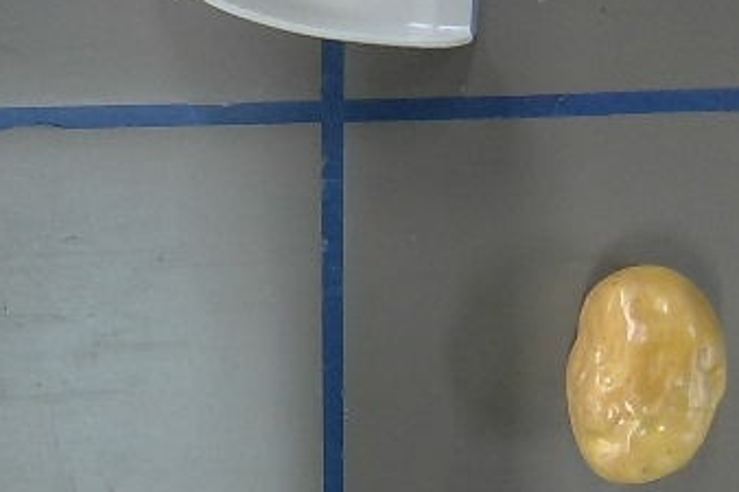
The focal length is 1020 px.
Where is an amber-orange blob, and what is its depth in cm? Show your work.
Pixel: (650, 372)
Endpoints: (646, 265), (646, 482)
Apparent span = 482 - 265 = 217 px
Physical span ~ 9.2 cm
Distance = focal length * physical span / apparent span = 1020 * 9.2 / 217 = 43.2 cm
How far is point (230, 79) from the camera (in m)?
0.447
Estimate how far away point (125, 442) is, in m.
0.481
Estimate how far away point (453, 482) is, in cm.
48.4
